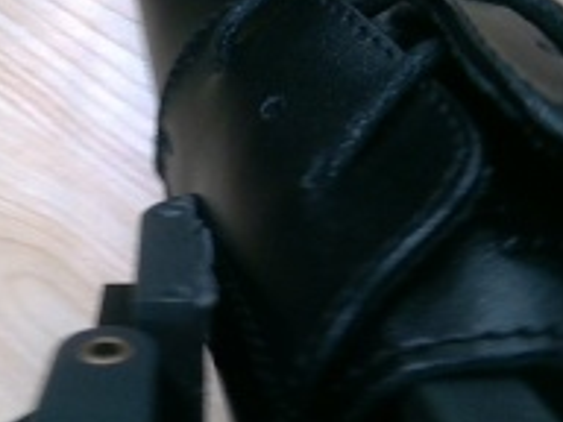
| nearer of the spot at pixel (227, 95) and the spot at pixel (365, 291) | spot at pixel (365, 291) |
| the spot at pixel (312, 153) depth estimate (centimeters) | 8 |
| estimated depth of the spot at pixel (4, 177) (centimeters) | 20 |
